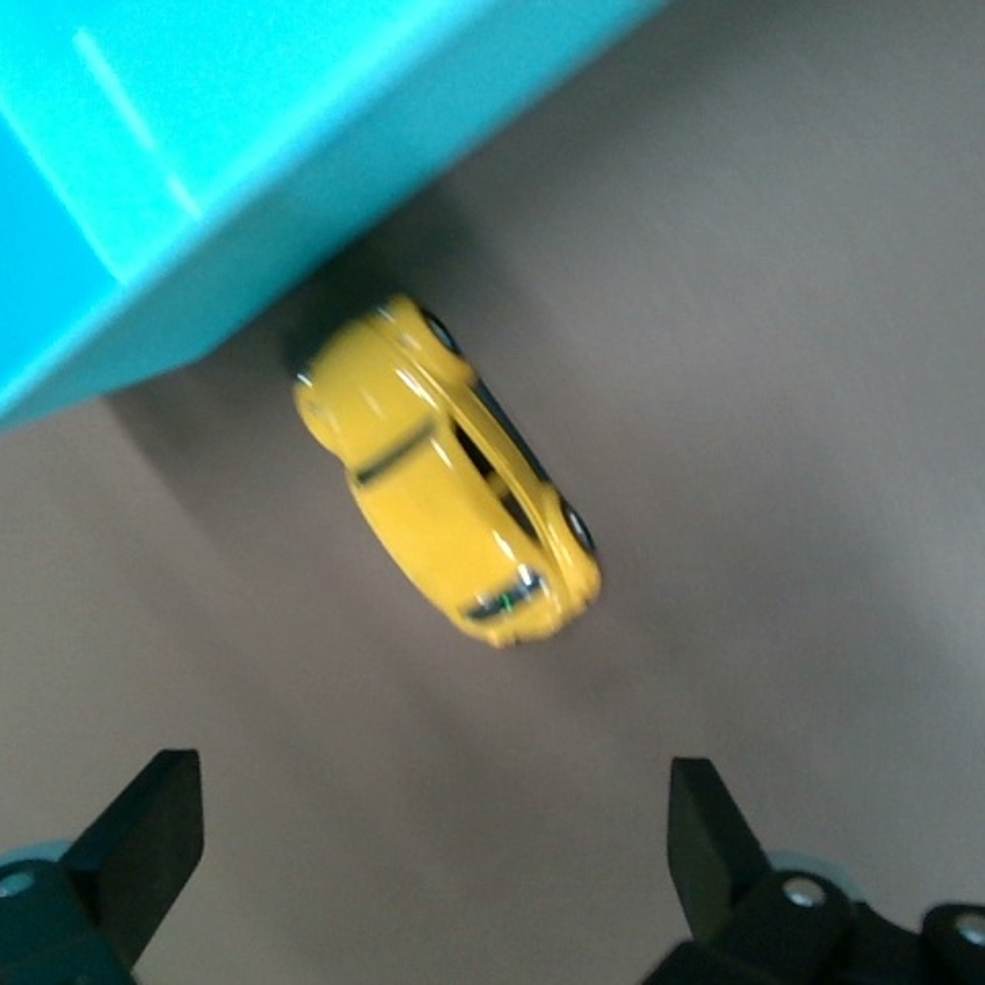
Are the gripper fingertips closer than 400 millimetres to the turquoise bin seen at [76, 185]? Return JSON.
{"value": true}
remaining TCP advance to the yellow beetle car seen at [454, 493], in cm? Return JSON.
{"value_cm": 5.3}
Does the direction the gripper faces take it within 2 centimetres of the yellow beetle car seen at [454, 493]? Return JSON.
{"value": false}
